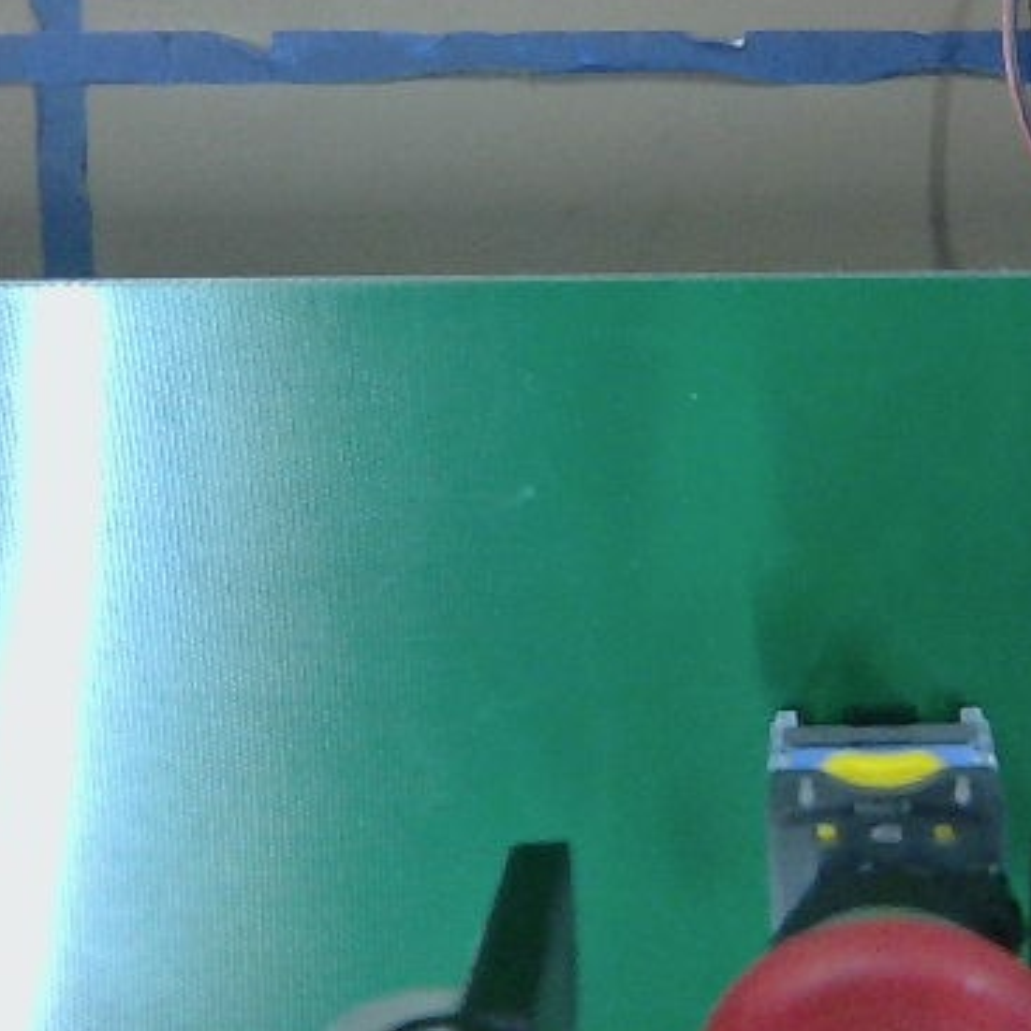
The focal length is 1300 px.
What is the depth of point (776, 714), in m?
0.191
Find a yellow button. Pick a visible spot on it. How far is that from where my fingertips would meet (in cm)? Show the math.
Where the fingertips would meet: at (801, 915), depth ≈ 16.0 cm
Yellow button: at (875, 771), depth ≈ 16.8 cm
Forward = object depth - fingertip depth = 16.8 - 16.0 = 0.8 cm
Right of the fingertips ≈ 1.0 cm
Down from the fingertips ≈ -1.6 cm
Straight-line distance = √(forward² + right² + down²) = √(0.8² + 1.0² + (-1.6)²) = 2.0 cm
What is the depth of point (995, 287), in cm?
18.2
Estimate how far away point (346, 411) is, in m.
0.188
